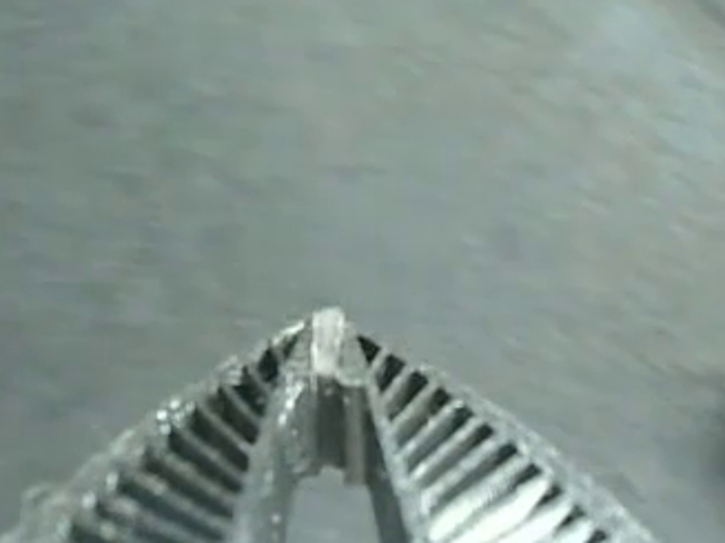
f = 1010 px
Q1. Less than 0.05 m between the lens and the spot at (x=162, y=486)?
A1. No

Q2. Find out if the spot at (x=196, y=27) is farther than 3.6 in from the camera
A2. Yes

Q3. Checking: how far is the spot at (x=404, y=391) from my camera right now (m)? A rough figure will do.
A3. 0.11 m

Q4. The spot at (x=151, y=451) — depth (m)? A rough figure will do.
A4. 0.10 m

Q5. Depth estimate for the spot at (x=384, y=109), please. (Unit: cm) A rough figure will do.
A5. 16 cm

